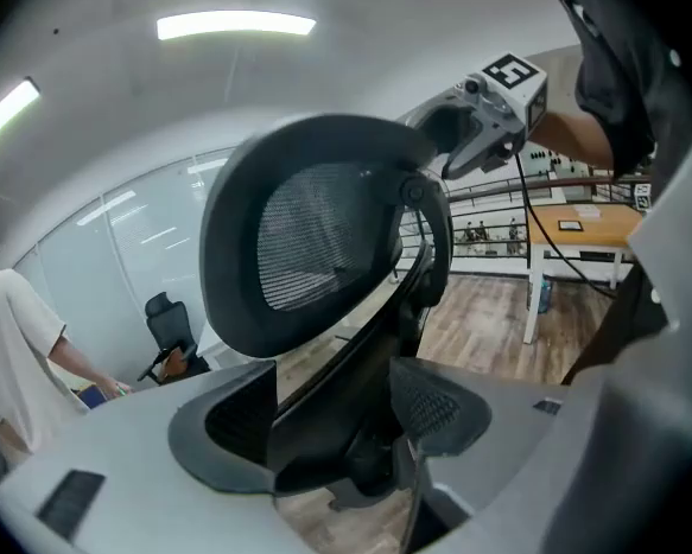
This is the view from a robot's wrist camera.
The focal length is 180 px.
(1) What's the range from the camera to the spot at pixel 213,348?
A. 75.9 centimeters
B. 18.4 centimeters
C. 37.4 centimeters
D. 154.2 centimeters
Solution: A.
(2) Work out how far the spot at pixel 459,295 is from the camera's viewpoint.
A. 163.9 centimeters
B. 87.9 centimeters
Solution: A.
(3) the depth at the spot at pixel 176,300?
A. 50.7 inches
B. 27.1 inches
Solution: A.
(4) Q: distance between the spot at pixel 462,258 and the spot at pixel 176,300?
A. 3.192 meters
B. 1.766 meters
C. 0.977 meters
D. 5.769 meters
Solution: A.
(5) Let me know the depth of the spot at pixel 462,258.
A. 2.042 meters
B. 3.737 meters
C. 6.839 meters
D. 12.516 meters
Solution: A.
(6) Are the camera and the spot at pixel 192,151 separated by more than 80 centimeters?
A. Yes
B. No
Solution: A.
